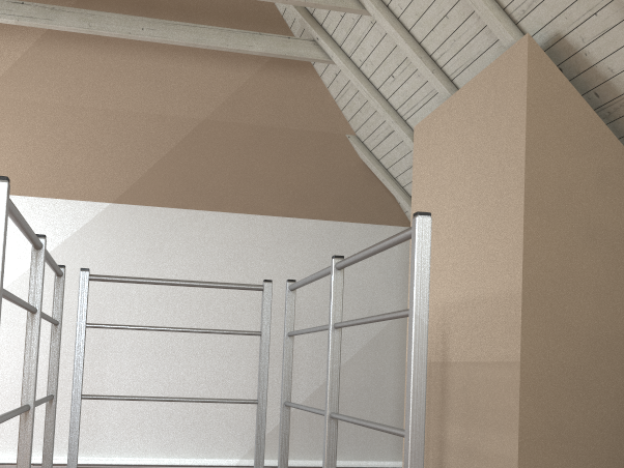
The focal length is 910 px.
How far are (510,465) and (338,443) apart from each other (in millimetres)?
2178

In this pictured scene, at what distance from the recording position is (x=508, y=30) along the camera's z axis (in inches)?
114

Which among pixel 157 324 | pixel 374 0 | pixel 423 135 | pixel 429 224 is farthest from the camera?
pixel 157 324

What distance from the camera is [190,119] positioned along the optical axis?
4.51 metres

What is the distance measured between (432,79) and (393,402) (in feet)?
6.47

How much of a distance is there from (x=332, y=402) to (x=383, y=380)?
91.9 inches

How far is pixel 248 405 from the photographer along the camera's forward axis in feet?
15.3

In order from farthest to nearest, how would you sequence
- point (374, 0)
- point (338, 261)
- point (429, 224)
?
1. point (374, 0)
2. point (338, 261)
3. point (429, 224)

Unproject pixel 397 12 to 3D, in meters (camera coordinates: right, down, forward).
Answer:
(0.32, -0.82, 3.45)

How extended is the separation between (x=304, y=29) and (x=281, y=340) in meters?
1.57

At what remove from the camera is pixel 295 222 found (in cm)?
484

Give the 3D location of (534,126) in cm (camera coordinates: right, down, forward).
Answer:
(67, -32, 273)

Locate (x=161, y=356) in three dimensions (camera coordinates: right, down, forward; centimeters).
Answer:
(-76, 62, 461)

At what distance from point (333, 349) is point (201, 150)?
7.42 ft

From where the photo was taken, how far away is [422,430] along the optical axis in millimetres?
1772

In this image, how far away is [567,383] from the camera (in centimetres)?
264

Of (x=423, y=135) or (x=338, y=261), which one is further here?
(x=423, y=135)

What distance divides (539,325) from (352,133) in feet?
7.19

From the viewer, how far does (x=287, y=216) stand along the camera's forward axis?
483cm

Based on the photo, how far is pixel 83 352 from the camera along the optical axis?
10.6ft

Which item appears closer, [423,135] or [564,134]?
[564,134]

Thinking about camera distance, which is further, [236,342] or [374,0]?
[236,342]

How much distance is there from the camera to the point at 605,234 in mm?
2734
